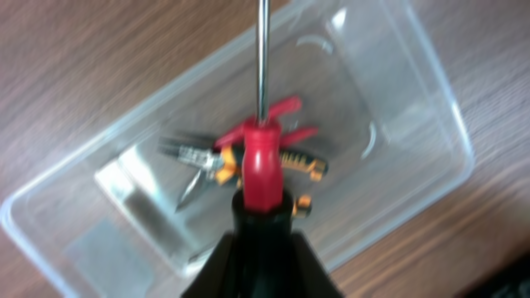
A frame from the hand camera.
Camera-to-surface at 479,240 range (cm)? 34.4 centimetres
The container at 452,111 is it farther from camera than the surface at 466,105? No
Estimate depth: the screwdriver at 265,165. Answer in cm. 8.1 centimetres
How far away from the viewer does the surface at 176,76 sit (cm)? 26.6 centimetres
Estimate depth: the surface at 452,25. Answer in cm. 28.3 centimetres
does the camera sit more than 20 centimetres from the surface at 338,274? Yes
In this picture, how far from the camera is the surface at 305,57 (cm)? 27.4 centimetres
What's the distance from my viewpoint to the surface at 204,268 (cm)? 6.7 centimetres
